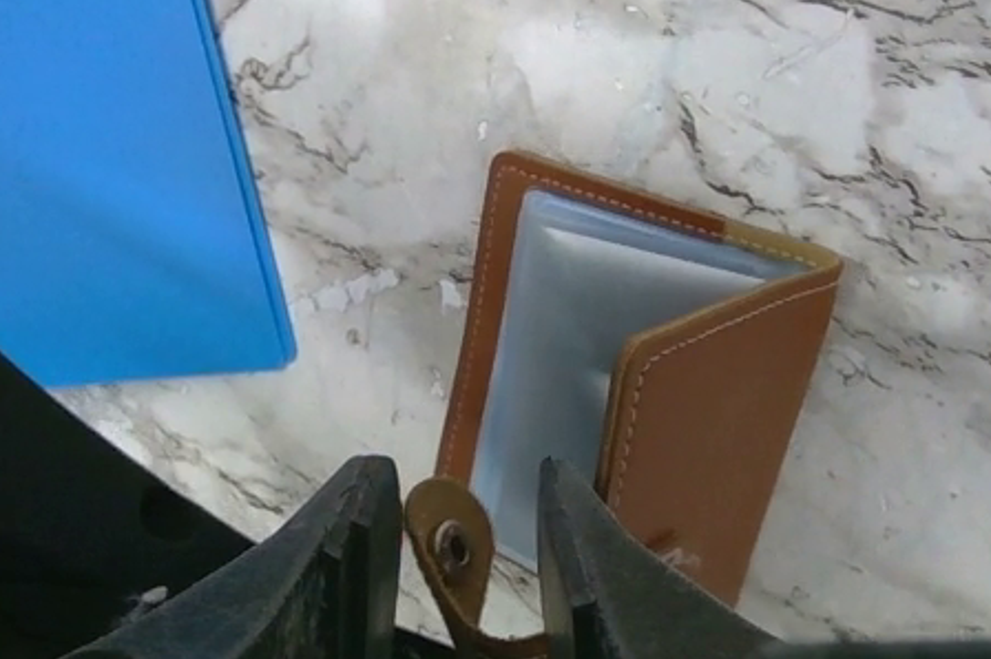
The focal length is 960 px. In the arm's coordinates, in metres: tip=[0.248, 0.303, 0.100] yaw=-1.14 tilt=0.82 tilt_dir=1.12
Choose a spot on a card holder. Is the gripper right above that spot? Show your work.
Card holder: pixel (684, 421)
Where the gripper would land: (687, 352)
Offset right in the picture: about 0.023 m
Offset up in the picture: about 0.004 m
Picture right, in the arm's axes = (cos(yaw), sin(yaw)) = (cos(-1.14), sin(-1.14)) = (0.418, -0.909)
Picture up, in the arm's axes = (-sin(yaw), cos(yaw)) = (0.909, 0.418)
Move = offset right * picture right + offset up * picture up = 0.023 * (0.418, -0.909) + 0.004 * (0.909, 0.418) = (0.013, -0.019) m
Target = tip + move = (0.248, 0.303) + (0.013, -0.019) = (0.261, 0.284) m
Distance to move = sqrt(0.013^2 + (-0.019)^2) = 0.023 m
Lined up (within 0.02 m)? 0.023 >= 0.02, so no
